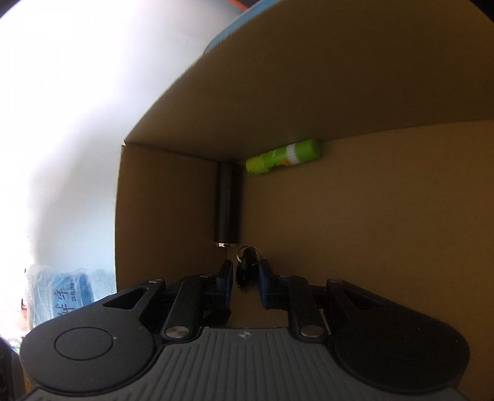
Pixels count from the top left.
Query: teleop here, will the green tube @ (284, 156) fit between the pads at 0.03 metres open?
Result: Yes
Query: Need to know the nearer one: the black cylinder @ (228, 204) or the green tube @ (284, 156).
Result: green tube
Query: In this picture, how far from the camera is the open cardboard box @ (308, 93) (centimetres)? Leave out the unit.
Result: 9.0
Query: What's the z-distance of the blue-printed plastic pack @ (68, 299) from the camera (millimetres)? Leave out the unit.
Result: 370
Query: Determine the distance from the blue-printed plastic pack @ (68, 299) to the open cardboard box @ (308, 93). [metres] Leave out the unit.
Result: 0.564
